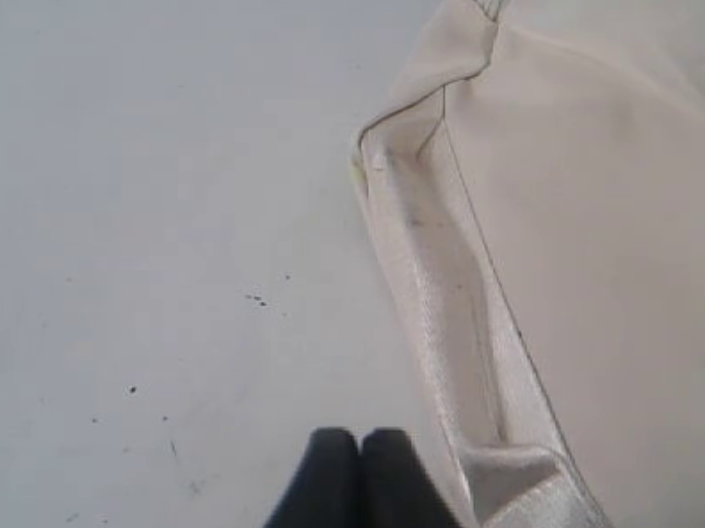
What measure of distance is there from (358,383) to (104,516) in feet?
0.298

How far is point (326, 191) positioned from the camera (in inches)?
14.71

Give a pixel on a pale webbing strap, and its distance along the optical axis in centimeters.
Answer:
[465,335], 26.1 centimeters

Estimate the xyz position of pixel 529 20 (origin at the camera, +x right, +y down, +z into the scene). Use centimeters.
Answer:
(6.0, -8.2, 29.7)

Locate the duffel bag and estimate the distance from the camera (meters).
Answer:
(670, 228), 0.245 meters

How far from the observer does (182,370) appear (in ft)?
0.997

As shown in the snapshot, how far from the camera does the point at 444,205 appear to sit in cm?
29.8

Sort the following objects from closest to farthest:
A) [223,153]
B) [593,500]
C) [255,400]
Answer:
[593,500] < [255,400] < [223,153]

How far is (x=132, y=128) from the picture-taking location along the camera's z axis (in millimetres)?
412

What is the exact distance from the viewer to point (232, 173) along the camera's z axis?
1.263ft

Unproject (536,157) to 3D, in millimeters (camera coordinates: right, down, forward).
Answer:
(61, -35, 288)

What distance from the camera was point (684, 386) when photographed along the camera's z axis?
0.746ft

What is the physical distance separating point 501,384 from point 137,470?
0.116 metres

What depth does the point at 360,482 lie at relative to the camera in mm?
99

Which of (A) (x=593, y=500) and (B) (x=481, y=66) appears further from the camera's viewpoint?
(B) (x=481, y=66)

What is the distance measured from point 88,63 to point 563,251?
296mm

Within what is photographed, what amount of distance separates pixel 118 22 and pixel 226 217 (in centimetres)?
18.7

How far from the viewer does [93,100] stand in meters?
0.431
